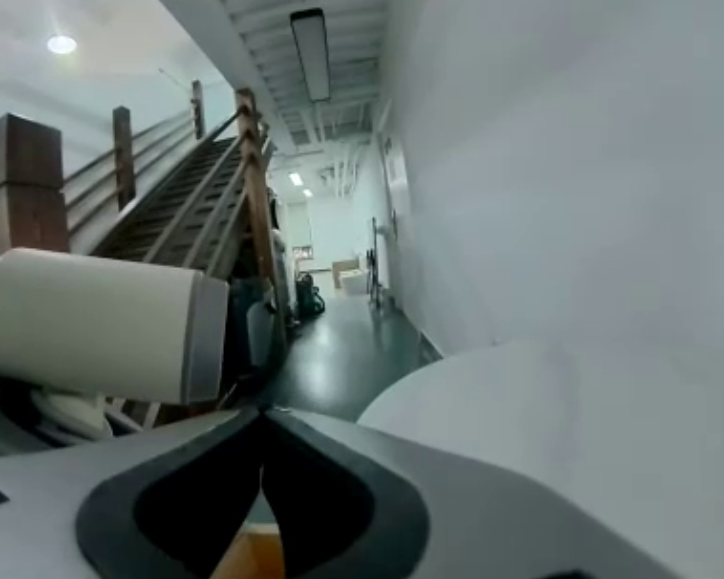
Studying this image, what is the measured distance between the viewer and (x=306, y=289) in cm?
403.4

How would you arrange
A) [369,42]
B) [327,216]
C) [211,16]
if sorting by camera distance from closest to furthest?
[211,16] → [369,42] → [327,216]

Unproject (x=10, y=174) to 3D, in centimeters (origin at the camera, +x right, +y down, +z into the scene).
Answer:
(-61.6, -20.4, 23.0)

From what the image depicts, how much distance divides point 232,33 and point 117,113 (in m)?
1.75

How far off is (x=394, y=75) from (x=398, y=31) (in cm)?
48.1

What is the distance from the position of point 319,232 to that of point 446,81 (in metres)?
3.57

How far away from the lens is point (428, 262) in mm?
2372

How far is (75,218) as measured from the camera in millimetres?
1510

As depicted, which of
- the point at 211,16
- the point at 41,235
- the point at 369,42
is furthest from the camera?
the point at 369,42

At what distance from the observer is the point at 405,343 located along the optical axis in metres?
2.74

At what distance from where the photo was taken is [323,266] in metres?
4.77

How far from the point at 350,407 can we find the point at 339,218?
3582 mm

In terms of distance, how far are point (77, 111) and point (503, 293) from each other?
3.58 m

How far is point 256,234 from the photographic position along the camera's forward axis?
237.2 centimetres

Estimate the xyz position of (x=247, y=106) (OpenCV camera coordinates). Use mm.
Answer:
(-964, -1712, 2165)

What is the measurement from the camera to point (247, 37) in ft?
5.48

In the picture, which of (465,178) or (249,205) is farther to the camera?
(249,205)

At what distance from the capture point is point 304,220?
15.161 feet

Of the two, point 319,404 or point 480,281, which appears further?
point 319,404

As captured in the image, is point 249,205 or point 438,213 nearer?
point 438,213

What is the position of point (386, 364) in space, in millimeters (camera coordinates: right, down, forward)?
(209, 595, 2355)

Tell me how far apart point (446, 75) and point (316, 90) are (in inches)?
61.82

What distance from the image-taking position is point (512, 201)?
3.462ft
